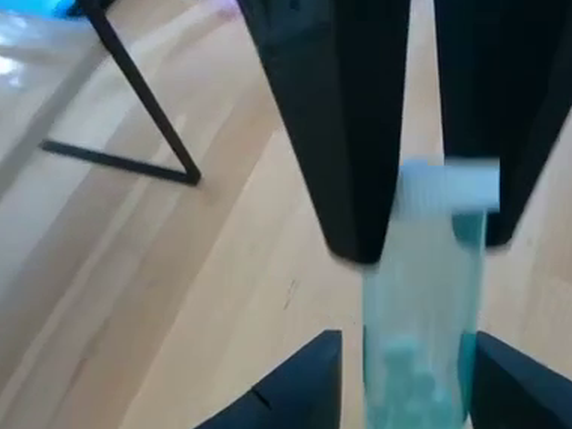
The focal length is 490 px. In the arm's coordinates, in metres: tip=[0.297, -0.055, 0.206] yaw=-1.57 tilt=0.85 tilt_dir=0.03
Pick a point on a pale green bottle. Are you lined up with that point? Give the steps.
Pale green bottle: pixel (419, 368)
Where the gripper would land if it went straight down: (404, 357)
Offset right in the image ≈ 0.002 m
Offset up in the image ≈ -0.007 m
Image right, in the arm's axes = (cos(yaw), sin(yaw)) = (cos(-1.57), sin(-1.57)) = (0.001, -1.000)
Image up, in the arm's axes = (-sin(yaw), cos(yaw)) = (1.000, 0.001)
Move = offset right * image right + offset up * image up = 0.002 * (0.001, -1.000) + (-0.007) * (1.000, 0.001) = (-0.007, -0.002) m
Goal = tip + move = (0.297, -0.055) + (-0.007, -0.002) = (0.290, -0.057) m
Distance to move = sqrt((-0.007)^2 + (-0.002)^2) = 0.007 m
Lined up (within 0.02 m)? 0.007 < 0.02, so yes
